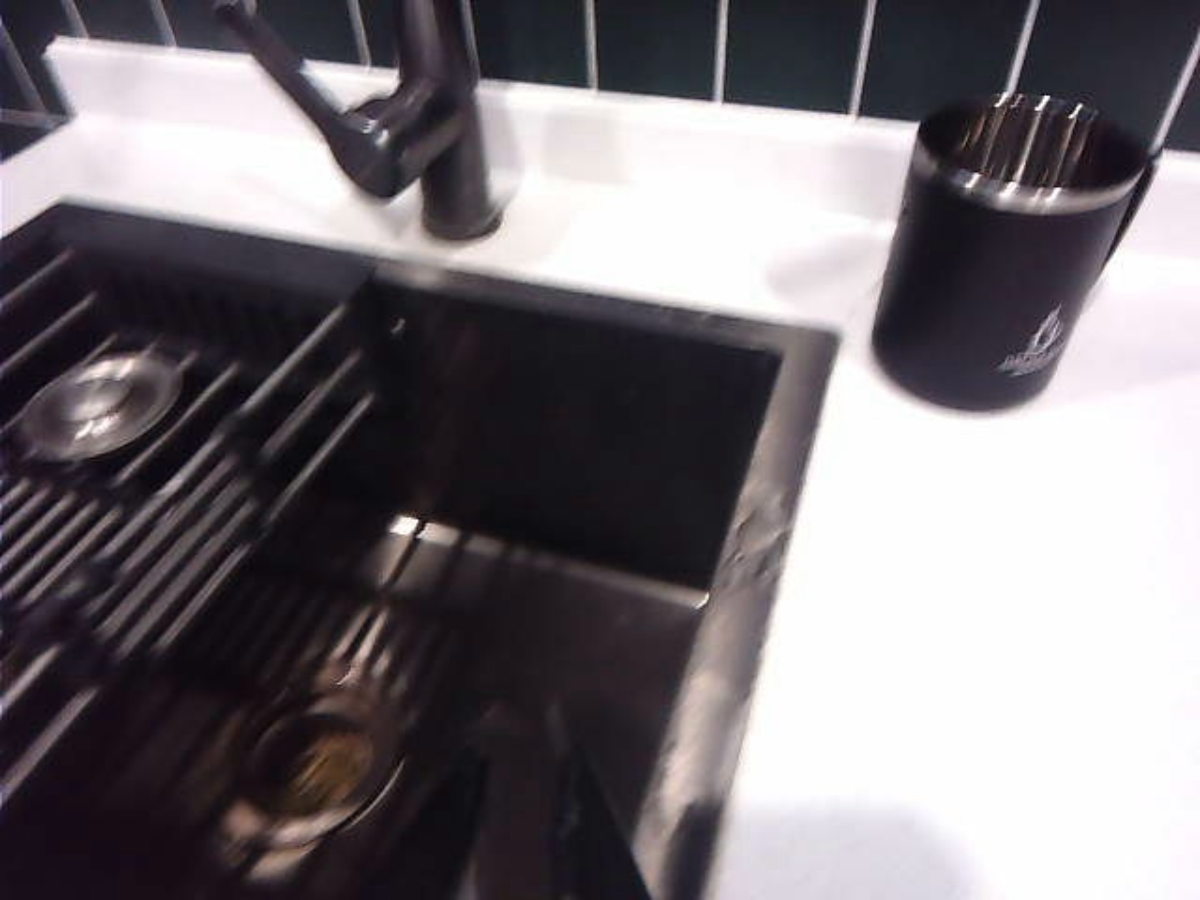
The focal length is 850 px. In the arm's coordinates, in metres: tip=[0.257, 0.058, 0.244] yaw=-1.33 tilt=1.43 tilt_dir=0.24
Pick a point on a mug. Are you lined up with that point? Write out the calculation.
Mug: pixel (1002, 263)
Going straight down, the gripper lands: below the image
Gap right in the image ~ 0.153 m
Gap up in the image ~ 0.250 m
Image right, in the arm's axes = (cos(yaw), sin(yaw)) = (cos(-1.33), sin(-1.33)) = (0.238, -0.971)
Image up, in the arm's axes = (-sin(yaw), cos(yaw)) = (0.971, 0.238)
Move = gap right * image right + gap up * image up = 0.153 * (0.238, -0.971) + 0.250 * (0.971, 0.238) = (0.279, -0.089) m
New position = tip + move = (0.257, 0.058) + (0.279, -0.089) = (0.536, -0.031) m
Length of the move = sqrt(0.279**2 + (-0.089)**2) = 0.293 m
Lined up (within 0.02 m)? 0.293 >= 0.02, so no
